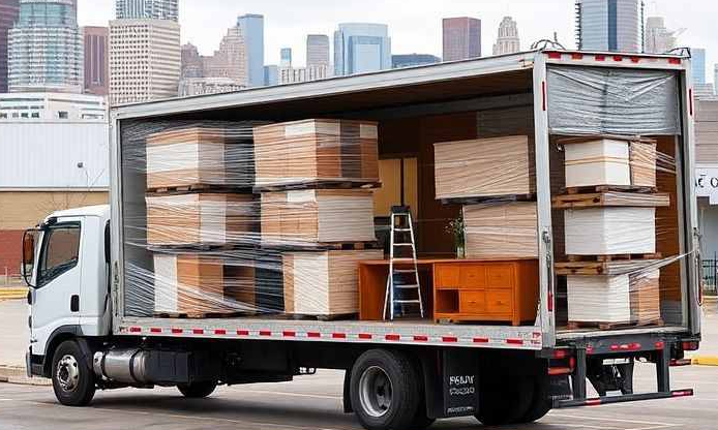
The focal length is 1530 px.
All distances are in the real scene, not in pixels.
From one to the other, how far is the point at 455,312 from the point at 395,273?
1.34 m

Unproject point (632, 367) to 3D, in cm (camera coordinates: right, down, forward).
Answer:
(253, 141, 1408)

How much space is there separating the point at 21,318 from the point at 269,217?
25.4 m

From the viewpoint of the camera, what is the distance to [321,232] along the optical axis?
51.0 feet

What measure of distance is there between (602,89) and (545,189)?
4.44ft

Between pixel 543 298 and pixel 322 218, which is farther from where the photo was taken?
pixel 322 218

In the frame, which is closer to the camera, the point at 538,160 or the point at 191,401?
the point at 538,160

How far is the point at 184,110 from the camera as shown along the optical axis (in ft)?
55.8

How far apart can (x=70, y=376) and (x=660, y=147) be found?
7.97 meters

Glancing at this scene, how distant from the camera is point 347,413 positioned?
17.1 meters

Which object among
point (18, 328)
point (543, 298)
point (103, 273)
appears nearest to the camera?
point (543, 298)

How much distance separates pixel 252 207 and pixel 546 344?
16.4ft

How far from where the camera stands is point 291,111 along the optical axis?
1717 centimetres

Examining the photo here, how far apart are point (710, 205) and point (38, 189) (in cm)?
3351

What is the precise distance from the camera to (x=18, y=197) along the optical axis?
71.5 m

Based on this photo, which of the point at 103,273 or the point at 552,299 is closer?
the point at 552,299

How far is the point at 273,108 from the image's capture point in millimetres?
16768

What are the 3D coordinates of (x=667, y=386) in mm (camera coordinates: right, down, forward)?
(2873, 1593, 14184)

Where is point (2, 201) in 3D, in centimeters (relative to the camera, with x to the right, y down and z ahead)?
(-1667, -65, 7148)

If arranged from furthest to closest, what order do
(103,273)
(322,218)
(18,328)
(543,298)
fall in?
(18,328), (103,273), (322,218), (543,298)

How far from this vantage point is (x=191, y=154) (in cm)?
1706

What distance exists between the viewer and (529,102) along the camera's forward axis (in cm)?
1558

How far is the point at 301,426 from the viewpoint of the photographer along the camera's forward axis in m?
15.9
